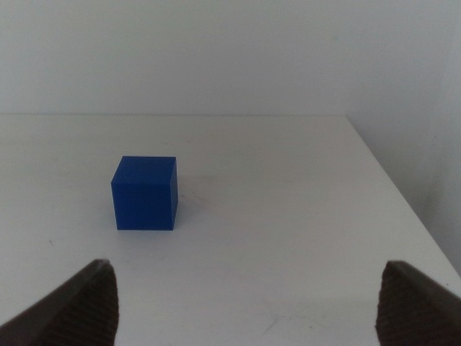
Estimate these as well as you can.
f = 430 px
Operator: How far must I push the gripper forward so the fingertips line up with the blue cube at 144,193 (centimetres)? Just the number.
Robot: 25.4
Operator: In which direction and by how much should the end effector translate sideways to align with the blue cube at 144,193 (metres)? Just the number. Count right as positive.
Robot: -0.082
